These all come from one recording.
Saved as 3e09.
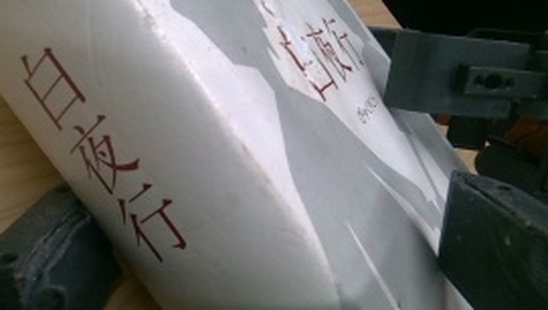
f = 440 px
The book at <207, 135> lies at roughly 6 cm from the camera.
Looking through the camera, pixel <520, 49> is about 14 cm away.
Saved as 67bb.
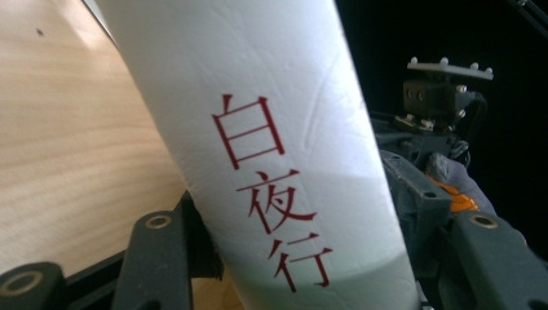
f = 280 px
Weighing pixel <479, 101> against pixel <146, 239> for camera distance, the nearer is pixel <146, 239>.
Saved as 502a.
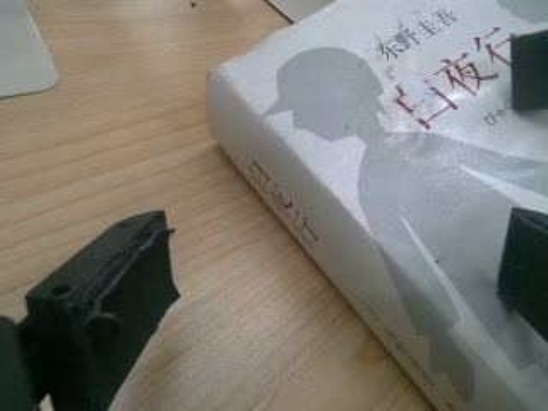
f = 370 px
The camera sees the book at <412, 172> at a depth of 12 cm.
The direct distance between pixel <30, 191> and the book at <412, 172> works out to 13 cm.
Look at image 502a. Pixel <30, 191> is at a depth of 14 cm.
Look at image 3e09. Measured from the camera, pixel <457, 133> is 19 cm away.
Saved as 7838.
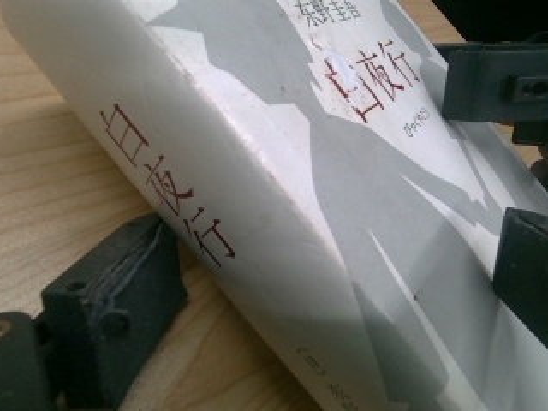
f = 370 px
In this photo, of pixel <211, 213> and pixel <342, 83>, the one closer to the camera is pixel <211, 213>.
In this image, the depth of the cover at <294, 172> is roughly 7 cm.
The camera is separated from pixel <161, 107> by 6 cm.
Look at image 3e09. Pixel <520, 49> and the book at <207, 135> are 12 cm apart.
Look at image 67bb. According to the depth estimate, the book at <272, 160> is 6 cm from the camera.
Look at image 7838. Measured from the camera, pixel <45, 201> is 10 cm away.
